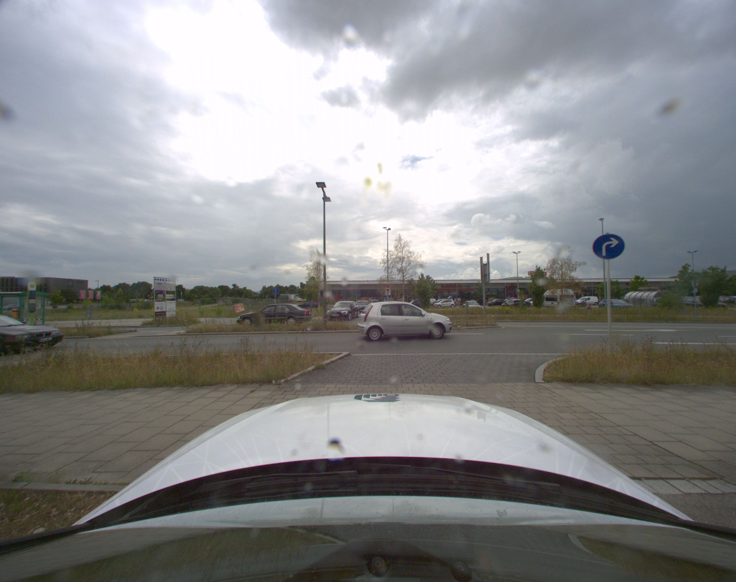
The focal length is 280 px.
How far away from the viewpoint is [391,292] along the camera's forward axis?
28659 mm

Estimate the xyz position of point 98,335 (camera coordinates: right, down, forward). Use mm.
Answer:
(-12942, 2162, 12982)

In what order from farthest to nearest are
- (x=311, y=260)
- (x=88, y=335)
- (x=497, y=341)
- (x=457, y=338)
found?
(x=311, y=260) > (x=88, y=335) > (x=457, y=338) > (x=497, y=341)

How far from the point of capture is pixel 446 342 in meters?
9.91

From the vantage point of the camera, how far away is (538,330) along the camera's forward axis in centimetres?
1261

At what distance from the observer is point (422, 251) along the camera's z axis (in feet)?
89.3

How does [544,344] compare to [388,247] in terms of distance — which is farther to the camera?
[388,247]

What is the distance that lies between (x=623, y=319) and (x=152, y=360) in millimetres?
24795

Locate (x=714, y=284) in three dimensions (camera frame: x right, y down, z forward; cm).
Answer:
(3473, -44, 2801)

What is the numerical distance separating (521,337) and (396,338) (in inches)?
194

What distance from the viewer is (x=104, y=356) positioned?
6.24 meters

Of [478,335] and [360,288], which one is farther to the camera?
[360,288]

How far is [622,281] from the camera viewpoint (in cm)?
7660

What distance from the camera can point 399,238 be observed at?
28377 millimetres

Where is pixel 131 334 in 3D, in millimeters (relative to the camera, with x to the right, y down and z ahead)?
(-11866, 2191, 13501)

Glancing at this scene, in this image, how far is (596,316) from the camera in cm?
1922

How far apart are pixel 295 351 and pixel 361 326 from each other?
10.8 feet

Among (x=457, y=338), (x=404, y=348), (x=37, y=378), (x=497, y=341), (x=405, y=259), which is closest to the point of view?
(x=37, y=378)

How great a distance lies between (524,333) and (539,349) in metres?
3.62

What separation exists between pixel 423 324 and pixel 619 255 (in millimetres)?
6231

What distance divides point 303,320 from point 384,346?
596 centimetres

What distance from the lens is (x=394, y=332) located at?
34.5 feet

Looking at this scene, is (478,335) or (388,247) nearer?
(478,335)
